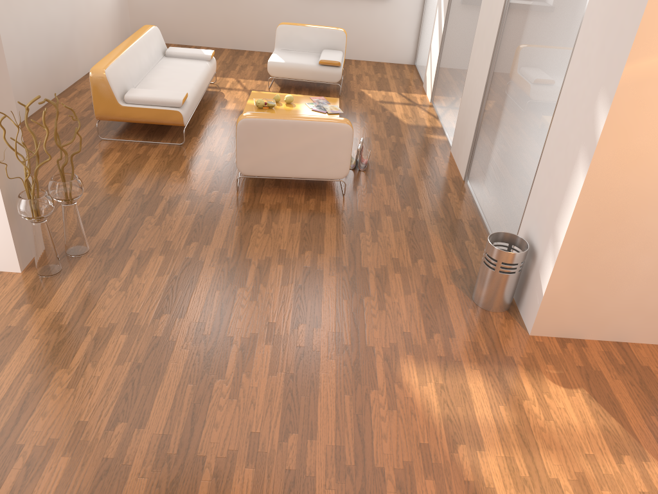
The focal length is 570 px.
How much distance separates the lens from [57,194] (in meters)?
3.47

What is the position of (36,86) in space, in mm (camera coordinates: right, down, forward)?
(-2983, -1637, 5820)

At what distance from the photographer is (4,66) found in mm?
3193

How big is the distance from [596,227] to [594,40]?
0.96 meters

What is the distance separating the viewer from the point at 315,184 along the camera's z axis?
494cm

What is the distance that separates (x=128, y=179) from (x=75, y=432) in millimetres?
2619

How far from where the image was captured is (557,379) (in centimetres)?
314

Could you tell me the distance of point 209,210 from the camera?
4.41m

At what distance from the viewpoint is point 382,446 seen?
267 cm

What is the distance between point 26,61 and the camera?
558 cm

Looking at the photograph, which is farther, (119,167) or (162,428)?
(119,167)

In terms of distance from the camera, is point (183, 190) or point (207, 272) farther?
point (183, 190)

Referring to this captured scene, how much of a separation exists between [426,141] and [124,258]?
137 inches

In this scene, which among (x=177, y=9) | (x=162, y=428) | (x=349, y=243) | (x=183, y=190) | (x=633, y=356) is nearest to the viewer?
(x=162, y=428)

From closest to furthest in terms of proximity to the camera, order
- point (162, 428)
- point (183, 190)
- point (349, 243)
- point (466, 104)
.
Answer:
point (162, 428)
point (349, 243)
point (183, 190)
point (466, 104)

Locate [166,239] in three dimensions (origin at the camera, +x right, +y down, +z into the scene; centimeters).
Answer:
(-114, -5, 401)

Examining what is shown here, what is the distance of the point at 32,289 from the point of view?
11.2 ft

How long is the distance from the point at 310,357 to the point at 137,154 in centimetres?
298

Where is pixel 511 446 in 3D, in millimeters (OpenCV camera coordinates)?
(876, 956, 2731)

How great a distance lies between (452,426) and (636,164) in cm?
159

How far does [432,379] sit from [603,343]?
3.85 feet

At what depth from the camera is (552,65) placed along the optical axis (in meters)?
3.46

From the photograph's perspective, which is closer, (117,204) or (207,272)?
(207,272)
